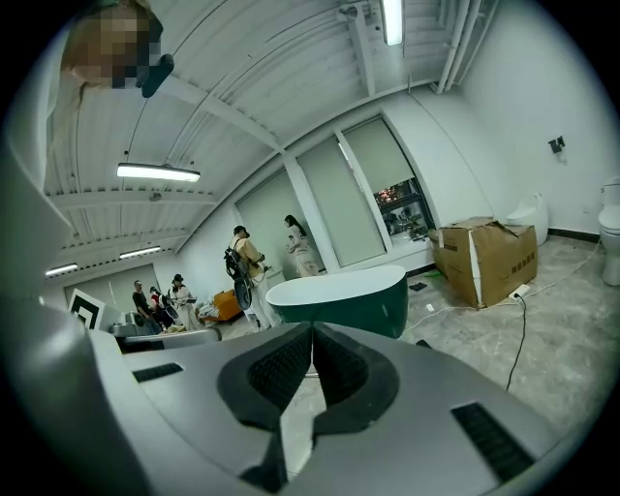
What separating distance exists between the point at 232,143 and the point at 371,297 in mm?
2763

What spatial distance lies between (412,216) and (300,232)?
5.965 feet

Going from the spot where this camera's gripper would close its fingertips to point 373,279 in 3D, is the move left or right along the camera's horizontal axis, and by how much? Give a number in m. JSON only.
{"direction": "right", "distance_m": 0.621}

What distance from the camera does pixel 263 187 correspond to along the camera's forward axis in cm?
285.8

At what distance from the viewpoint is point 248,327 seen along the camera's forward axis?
2.403 metres

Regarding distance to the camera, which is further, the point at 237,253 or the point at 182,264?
the point at 182,264

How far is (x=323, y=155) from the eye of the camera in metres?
2.298

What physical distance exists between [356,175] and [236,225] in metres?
2.651

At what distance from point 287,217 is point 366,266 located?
149.8cm

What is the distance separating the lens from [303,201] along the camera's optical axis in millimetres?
2443

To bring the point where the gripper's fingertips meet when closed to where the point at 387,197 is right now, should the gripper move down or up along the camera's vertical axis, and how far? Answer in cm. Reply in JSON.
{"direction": "up", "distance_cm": 88.2}

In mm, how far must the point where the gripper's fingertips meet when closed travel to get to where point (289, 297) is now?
1538

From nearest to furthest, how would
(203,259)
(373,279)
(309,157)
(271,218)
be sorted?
(373,279), (309,157), (271,218), (203,259)

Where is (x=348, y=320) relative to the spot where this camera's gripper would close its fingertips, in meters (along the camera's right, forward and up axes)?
(0.271, 0.889, -0.472)

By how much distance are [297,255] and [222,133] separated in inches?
85.34

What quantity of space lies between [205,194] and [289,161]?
2.011m

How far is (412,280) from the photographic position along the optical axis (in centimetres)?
182.7

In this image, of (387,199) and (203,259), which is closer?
(387,199)

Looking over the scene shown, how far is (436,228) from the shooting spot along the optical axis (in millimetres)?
1873

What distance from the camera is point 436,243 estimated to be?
142.6 cm

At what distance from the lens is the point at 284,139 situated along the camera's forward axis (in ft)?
6.991

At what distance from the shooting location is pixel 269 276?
2416mm

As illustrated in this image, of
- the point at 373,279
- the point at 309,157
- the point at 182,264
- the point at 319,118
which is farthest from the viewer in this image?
the point at 182,264

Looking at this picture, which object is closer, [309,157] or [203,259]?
[309,157]

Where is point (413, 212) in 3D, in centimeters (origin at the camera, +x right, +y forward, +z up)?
(162.0, 204.4, 58.0)

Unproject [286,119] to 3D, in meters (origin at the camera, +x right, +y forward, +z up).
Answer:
(-0.405, 1.833, 2.021)

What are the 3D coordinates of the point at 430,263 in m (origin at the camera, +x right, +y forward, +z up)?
(1.745, 1.809, -0.211)
